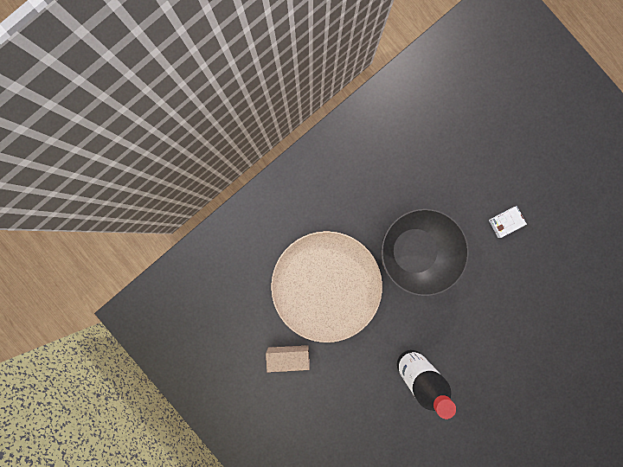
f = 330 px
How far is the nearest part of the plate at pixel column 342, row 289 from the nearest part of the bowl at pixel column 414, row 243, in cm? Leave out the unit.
1.5

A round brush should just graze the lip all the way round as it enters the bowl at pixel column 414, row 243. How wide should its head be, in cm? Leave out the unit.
16.1

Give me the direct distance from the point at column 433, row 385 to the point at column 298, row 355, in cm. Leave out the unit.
25.0

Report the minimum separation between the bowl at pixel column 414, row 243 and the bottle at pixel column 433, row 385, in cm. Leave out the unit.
12.5

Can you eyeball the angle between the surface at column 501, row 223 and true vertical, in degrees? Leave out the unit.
90

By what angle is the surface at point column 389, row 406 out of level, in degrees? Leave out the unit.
0

